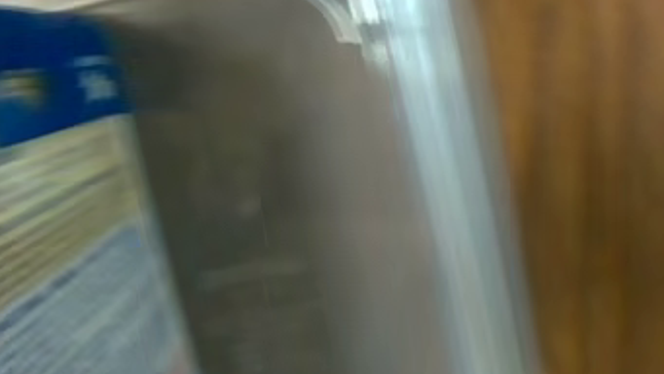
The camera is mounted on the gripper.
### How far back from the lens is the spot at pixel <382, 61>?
Approx. 19.6 centimetres

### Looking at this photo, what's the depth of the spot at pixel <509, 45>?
Approx. 19.5 centimetres

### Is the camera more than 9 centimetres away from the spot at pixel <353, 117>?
Yes

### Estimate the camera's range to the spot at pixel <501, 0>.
Approx. 19.2 centimetres

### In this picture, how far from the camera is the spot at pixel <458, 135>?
Approx. 20.1 centimetres

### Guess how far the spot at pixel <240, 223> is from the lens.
Approx. 20.8 centimetres

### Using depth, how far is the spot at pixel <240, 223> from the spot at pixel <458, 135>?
Approx. 7.6 centimetres

